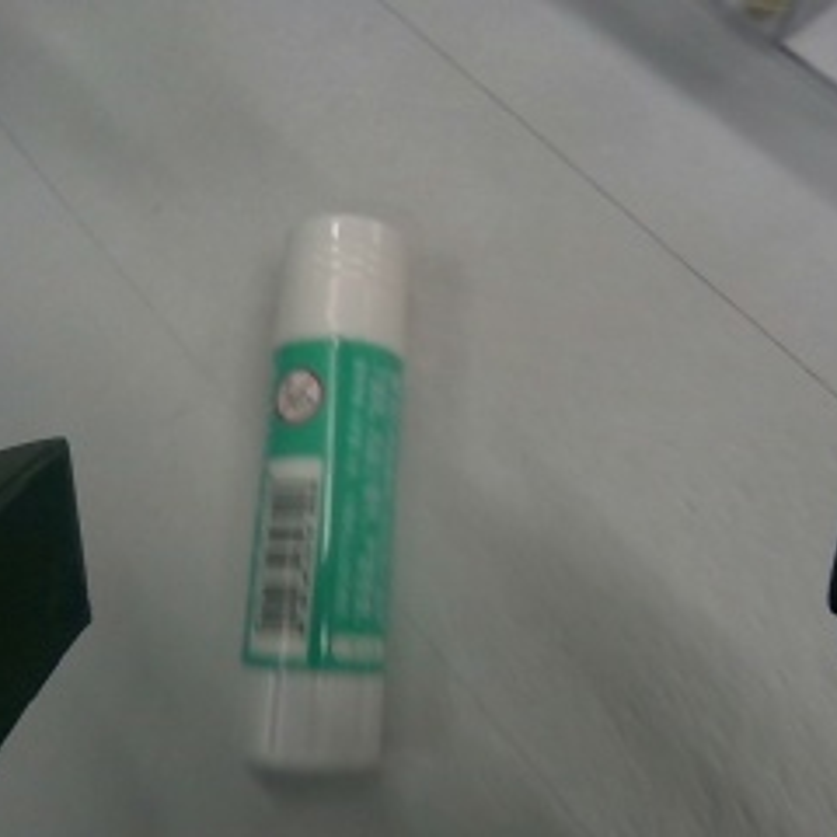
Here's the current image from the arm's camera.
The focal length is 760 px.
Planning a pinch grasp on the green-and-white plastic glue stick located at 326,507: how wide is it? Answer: About 2.3 centimetres.
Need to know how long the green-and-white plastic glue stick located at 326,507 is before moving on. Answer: Probably 10.3 centimetres.
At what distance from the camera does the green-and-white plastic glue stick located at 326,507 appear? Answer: About 12.8 centimetres from the camera.
